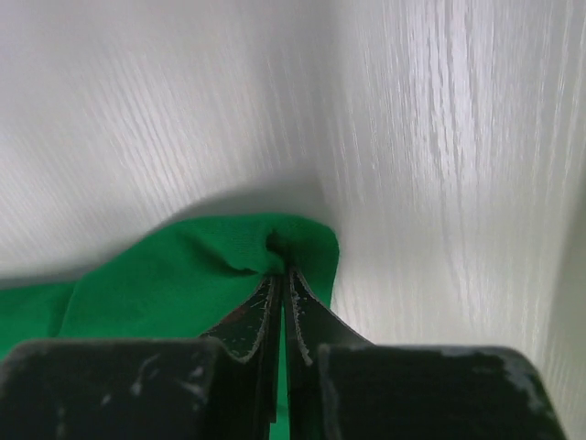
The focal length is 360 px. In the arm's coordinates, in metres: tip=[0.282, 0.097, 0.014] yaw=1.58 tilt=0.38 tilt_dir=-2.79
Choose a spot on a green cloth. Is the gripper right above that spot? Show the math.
Green cloth: pixel (178, 281)
Going straight down, the gripper lands at: (285, 267)
Gap right in the picture: about -0.044 m
Gap up in the picture: about -0.006 m
Picture right, in the arm's axes = (cos(yaw), sin(yaw)) = (cos(1.58), sin(1.58)) = (-0.009, 1.000)
Picture up, in the arm's axes = (-sin(yaw), cos(yaw)) = (-1.000, -0.009)
Move = gap right * picture right + gap up * picture up = -0.044 * (-0.009, 1.000) + (-0.006) * (-1.000, -0.009) = (0.006, -0.044) m
Goal = tip + move = (0.282, 0.097) + (0.006, -0.044) = (0.288, 0.053) m
Length of the move = sqrt(0.006^2 + (-0.044)^2) = 0.044 m
Lined up (within 0.02 m)? 0.044 >= 0.02, so no
